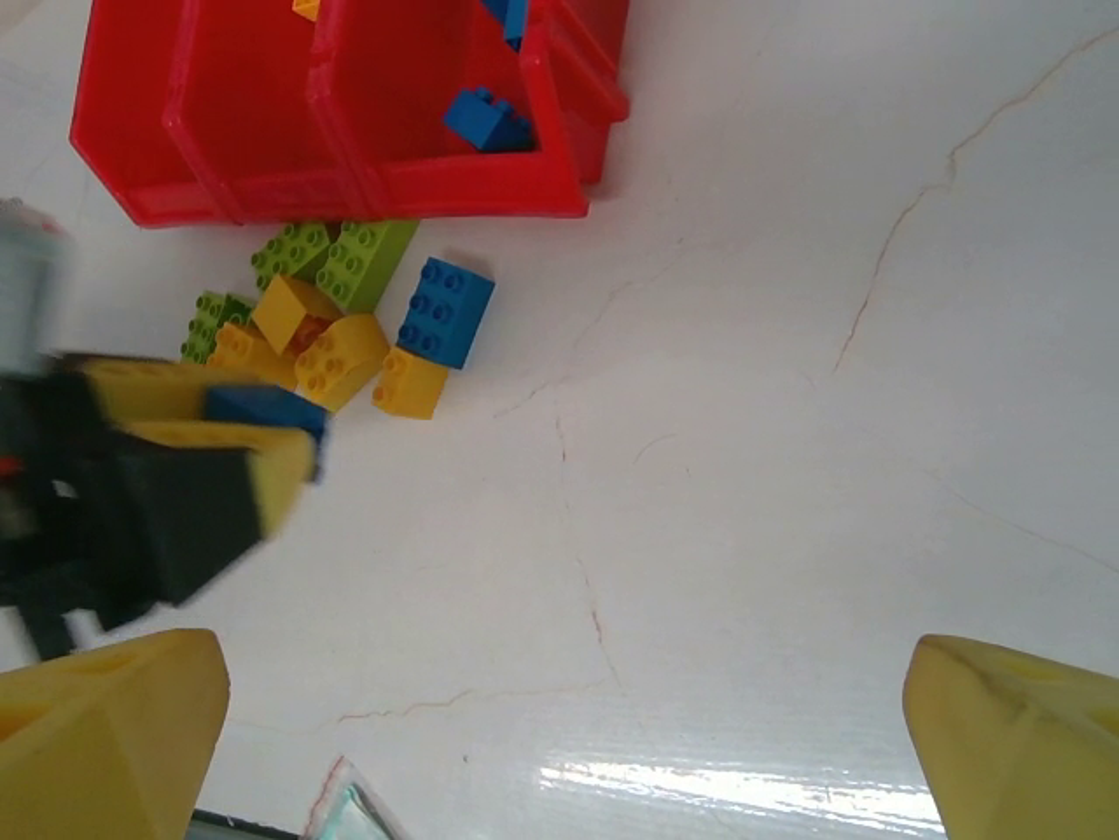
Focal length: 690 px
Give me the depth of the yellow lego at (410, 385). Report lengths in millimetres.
The range from the camera to the yellow lego at (410, 385) is 342 mm.
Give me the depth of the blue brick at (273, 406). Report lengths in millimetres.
The range from the camera to the blue brick at (273, 406) is 263 mm.
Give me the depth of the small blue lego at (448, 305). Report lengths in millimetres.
The range from the camera to the small blue lego at (448, 305) is 336 mm.
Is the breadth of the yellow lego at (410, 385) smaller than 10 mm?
No.
